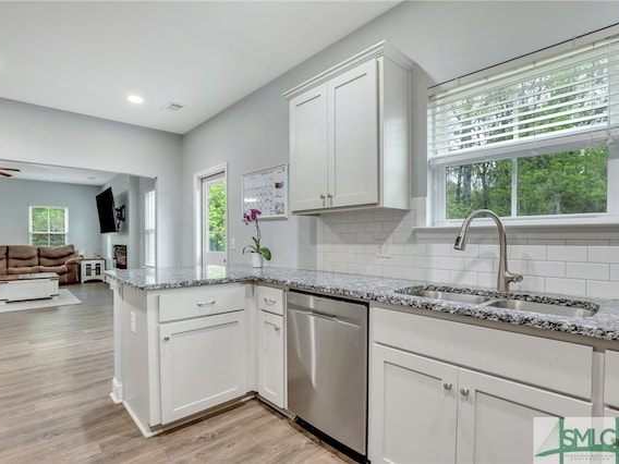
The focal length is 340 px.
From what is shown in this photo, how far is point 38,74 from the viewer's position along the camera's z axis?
9.93ft

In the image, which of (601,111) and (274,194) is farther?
(274,194)

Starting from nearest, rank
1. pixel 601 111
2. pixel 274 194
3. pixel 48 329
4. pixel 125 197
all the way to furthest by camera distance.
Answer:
pixel 601 111 → pixel 274 194 → pixel 48 329 → pixel 125 197

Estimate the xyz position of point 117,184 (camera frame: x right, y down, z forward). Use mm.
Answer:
(-4576, -1126, 7814)

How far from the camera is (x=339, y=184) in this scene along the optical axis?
2213mm

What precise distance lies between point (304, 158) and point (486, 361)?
1.70 metres

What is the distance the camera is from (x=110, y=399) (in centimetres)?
238

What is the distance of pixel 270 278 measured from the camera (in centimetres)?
221

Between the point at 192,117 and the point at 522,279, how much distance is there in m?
3.95

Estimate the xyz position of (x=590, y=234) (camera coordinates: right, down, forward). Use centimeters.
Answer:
(124, 1, 154)

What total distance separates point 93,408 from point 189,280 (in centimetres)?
119

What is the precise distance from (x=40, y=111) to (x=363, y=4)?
3709 mm

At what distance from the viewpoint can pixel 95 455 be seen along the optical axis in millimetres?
1760

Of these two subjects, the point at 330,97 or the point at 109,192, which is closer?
the point at 330,97

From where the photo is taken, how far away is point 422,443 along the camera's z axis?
1.45 meters

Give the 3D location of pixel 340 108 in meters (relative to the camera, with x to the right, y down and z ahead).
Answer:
(0.20, -0.80, 2.19)

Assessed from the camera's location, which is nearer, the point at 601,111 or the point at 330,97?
the point at 601,111

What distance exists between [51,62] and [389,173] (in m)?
3.06

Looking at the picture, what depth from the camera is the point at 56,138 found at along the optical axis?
3.82m

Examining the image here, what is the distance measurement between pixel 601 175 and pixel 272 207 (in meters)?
2.37

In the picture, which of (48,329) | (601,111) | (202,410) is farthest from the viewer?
(48,329)

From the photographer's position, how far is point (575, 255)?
5.17 ft

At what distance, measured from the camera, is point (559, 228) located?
1596 mm
